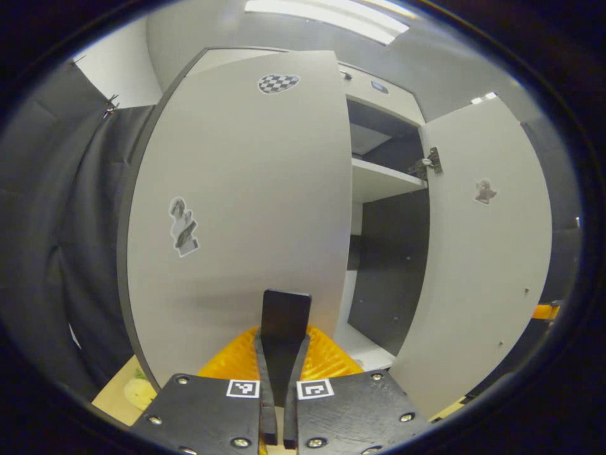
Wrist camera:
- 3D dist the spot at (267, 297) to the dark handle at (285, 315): 1.9 cm
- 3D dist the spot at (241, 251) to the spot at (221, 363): 10.8 cm
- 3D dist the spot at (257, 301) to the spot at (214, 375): 10.2 cm
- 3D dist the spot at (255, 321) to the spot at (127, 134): 27.0 cm
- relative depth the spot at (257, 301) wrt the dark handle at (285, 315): 4.7 cm
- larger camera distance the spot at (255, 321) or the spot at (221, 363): the spot at (255, 321)
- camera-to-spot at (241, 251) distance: 17.0 cm
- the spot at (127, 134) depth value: 13.6 cm
